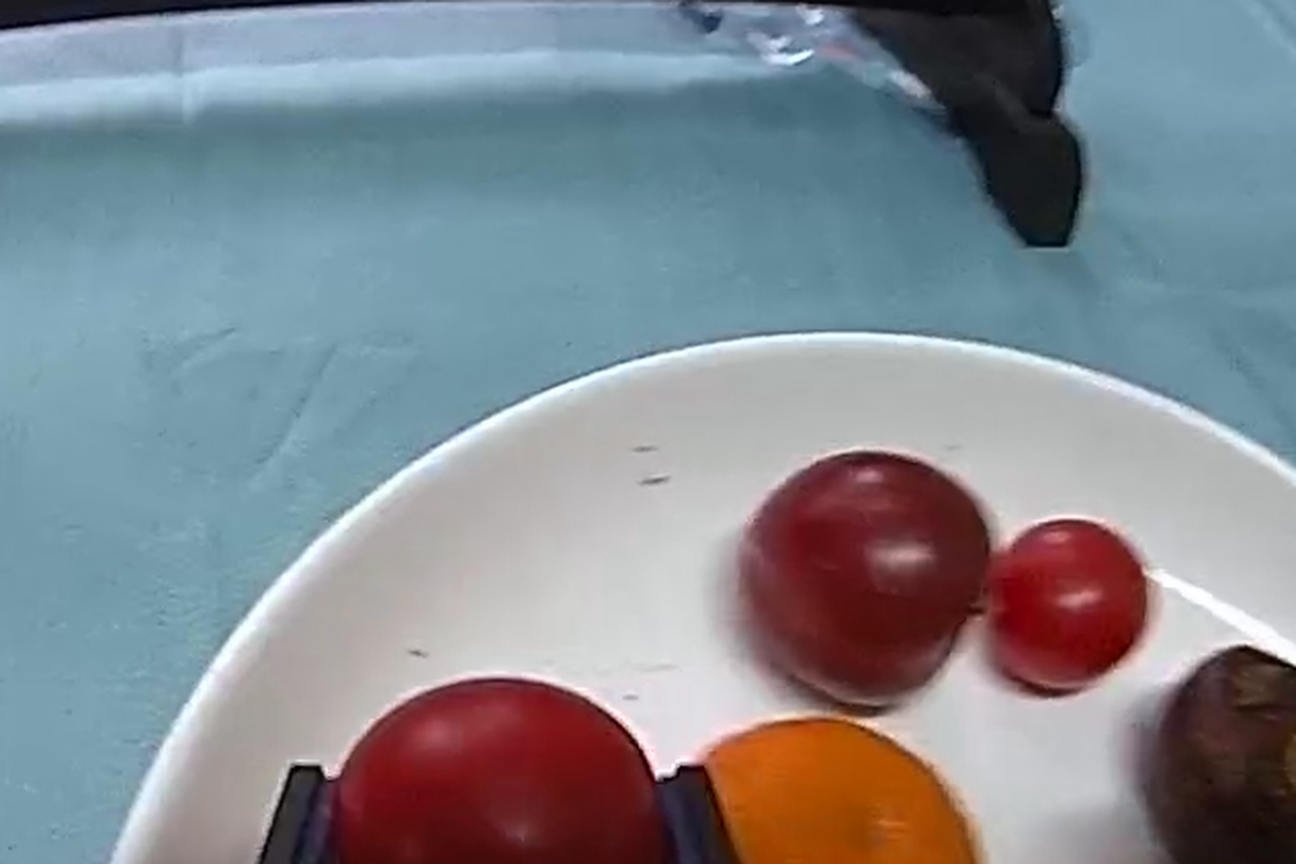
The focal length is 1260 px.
How far should the jaws open to grab the dark red fruit at x=860, y=551?

1.4in

Work out which of the dark red fruit at x=860, y=551 and the red cherry tomato at x=496, y=828 is closer to the camera.

the red cherry tomato

So how far away from us is the white plate at x=553, y=541 in this picture?

7.7in

